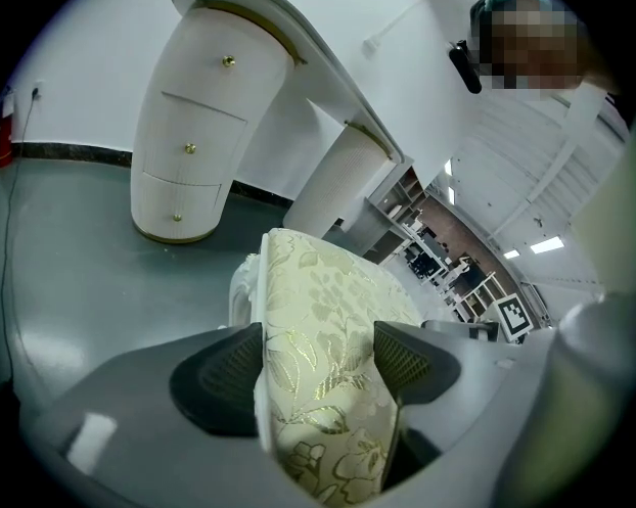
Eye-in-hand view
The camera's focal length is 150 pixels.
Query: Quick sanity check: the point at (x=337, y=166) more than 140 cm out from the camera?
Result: Nope
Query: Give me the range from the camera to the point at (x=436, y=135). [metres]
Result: 1.205 m
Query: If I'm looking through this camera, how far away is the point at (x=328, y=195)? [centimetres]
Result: 77.4 cm
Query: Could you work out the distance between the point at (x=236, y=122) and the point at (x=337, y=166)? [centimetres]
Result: 50.6 cm
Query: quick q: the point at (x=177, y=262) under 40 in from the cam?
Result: Yep
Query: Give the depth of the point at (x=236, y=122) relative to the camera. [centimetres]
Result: 29.9 cm
